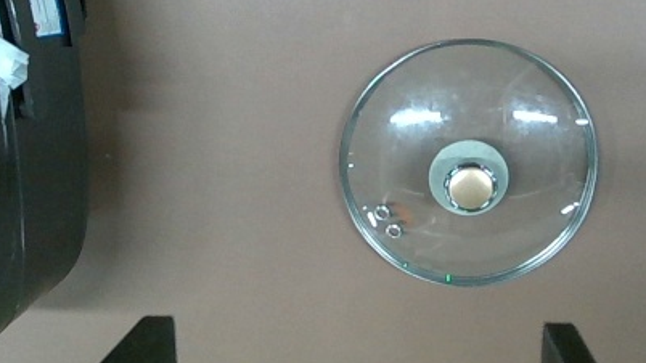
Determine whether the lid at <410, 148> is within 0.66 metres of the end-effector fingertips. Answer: yes
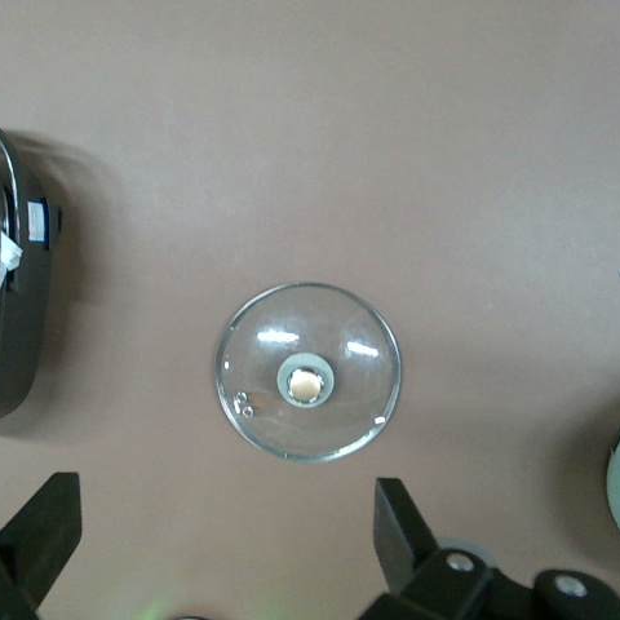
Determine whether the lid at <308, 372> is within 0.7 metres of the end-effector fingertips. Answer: yes
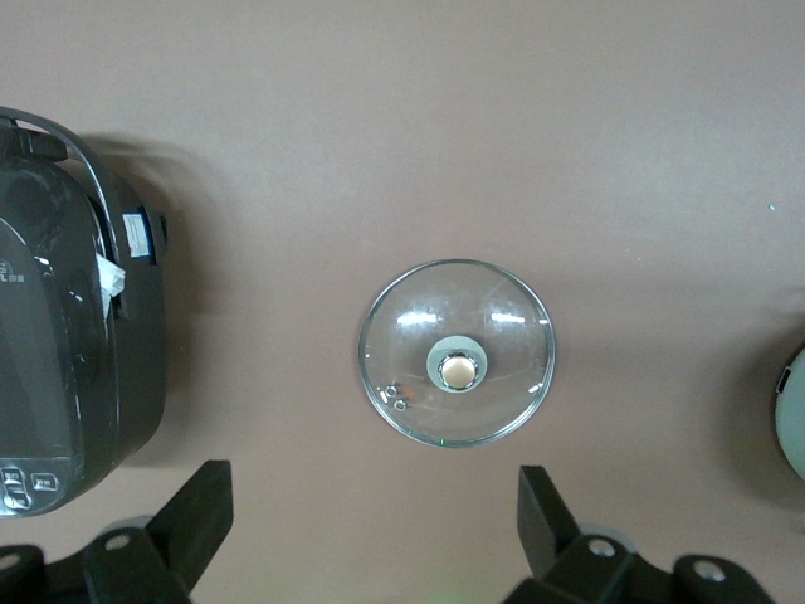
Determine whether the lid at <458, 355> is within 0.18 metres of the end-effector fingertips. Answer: no
